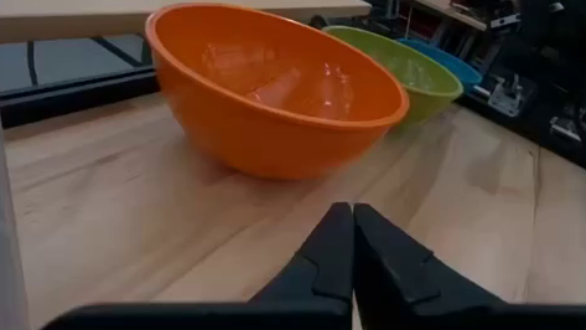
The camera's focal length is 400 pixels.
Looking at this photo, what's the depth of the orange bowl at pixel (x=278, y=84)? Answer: Approx. 16.1 inches.
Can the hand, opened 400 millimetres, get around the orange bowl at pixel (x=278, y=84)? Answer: Yes.
